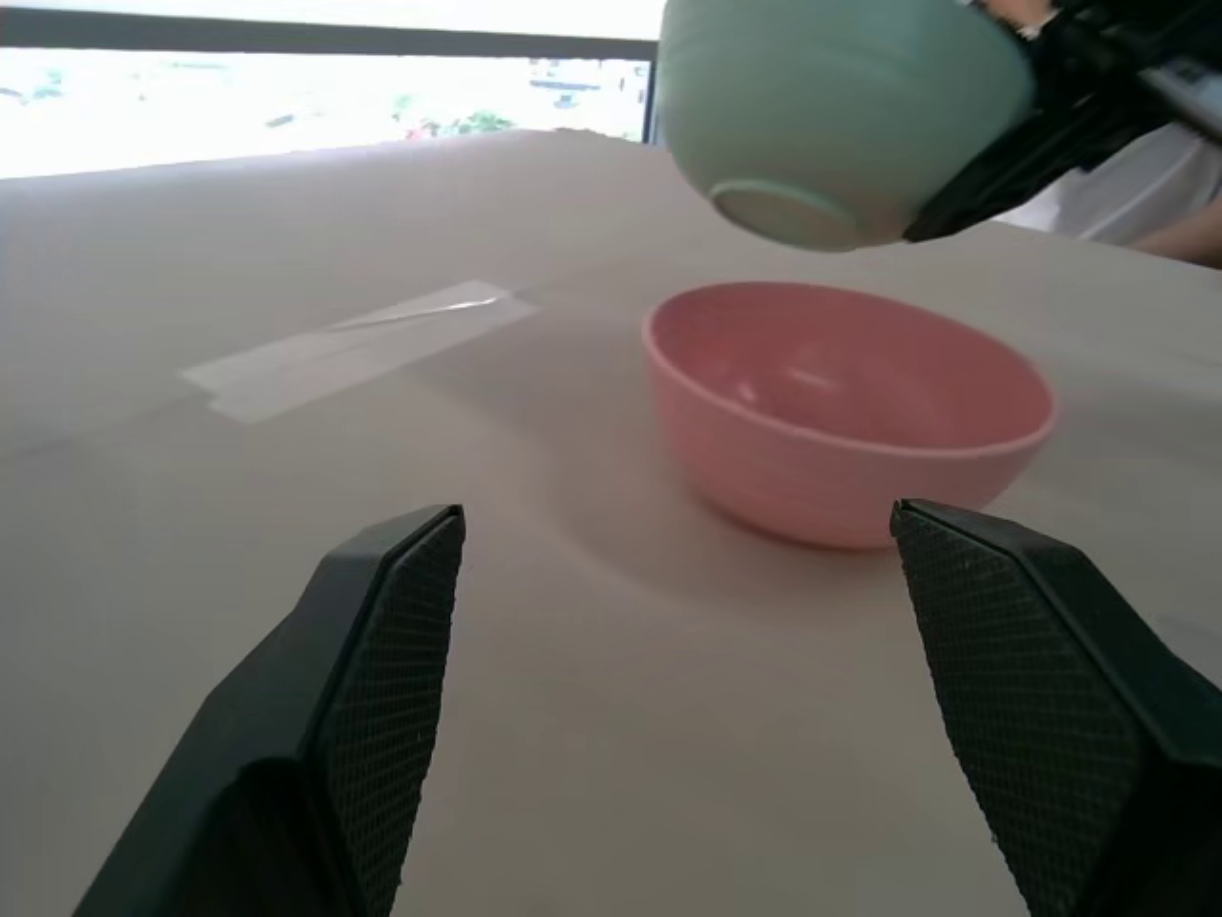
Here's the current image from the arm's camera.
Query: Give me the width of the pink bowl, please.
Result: 11.0 cm
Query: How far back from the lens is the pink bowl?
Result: 30.5 cm
